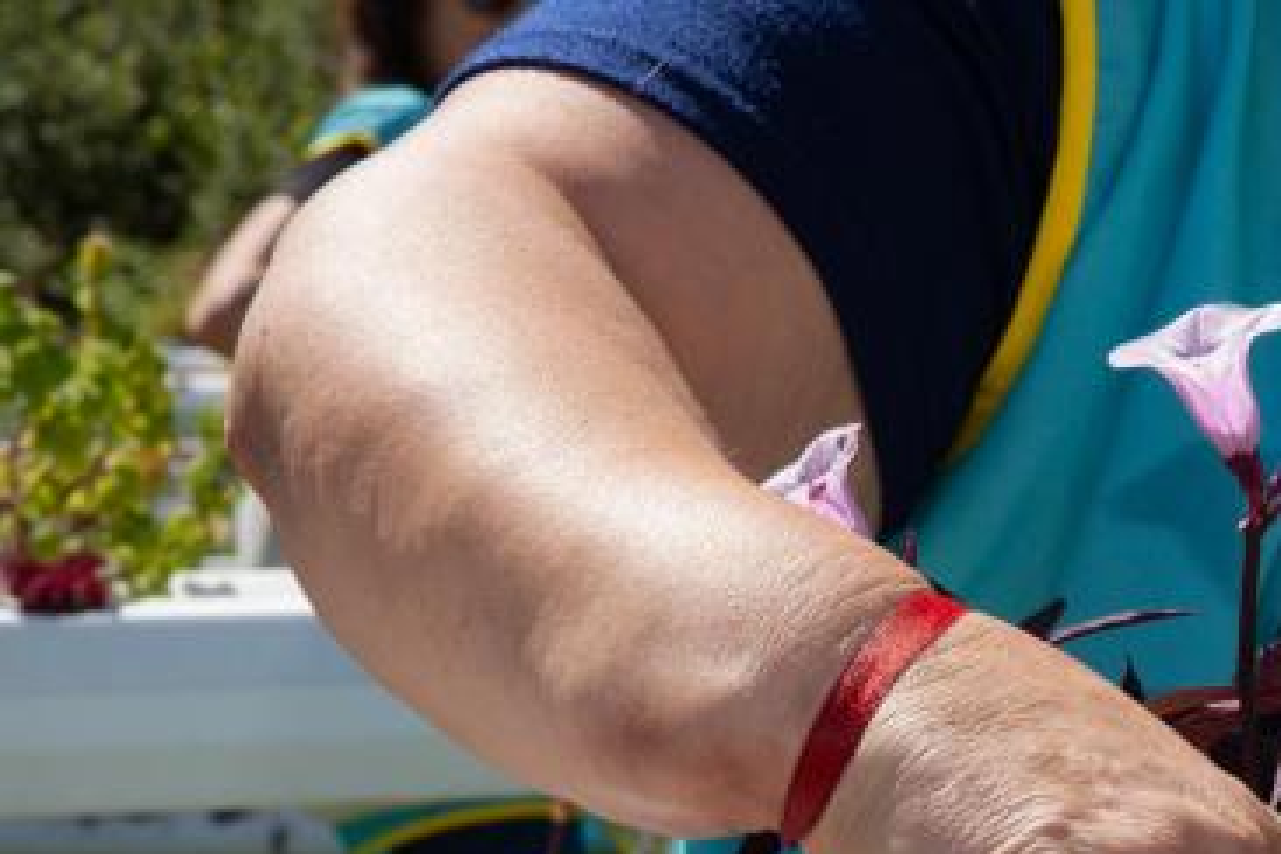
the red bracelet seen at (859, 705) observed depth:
1.28 meters.
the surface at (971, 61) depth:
1.66 meters.
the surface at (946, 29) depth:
1.66 meters.
